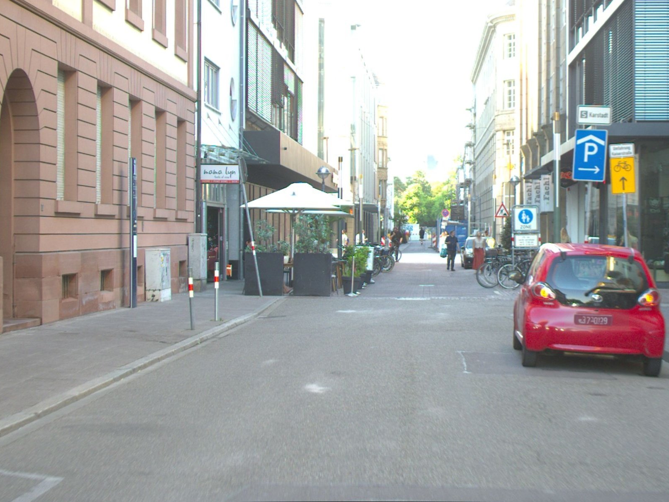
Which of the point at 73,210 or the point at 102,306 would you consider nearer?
the point at 73,210

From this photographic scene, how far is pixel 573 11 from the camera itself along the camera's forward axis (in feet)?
196

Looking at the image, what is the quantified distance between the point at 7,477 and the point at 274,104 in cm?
4007

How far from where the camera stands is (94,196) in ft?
79.6

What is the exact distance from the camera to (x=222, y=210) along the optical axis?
136ft

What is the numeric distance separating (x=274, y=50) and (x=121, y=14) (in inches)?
904

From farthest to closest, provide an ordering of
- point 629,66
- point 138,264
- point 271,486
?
point 629,66 → point 138,264 → point 271,486

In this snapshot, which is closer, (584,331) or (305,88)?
(584,331)

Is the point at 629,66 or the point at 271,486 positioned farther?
the point at 629,66

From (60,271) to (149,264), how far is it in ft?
22.0

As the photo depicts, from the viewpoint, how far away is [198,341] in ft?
67.1

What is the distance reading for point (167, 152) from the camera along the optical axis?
30.6 metres

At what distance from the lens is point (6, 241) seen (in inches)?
761

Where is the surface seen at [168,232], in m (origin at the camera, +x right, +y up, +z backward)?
(-3.58, 0.39, -31.04)

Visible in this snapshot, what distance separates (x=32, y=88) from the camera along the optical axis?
69.3ft

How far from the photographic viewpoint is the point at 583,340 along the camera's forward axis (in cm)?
1607

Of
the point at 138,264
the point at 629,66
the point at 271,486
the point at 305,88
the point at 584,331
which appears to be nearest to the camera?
the point at 271,486

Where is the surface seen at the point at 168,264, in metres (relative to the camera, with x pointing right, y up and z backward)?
(-3.40, -0.26, -29.39)

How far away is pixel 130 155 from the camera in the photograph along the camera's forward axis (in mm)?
26958

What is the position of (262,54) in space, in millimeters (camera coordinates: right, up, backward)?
(-2306, 6277, -46012)

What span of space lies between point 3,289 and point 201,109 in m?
16.6

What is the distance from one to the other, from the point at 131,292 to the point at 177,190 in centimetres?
549

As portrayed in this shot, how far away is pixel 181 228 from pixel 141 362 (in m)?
15.3
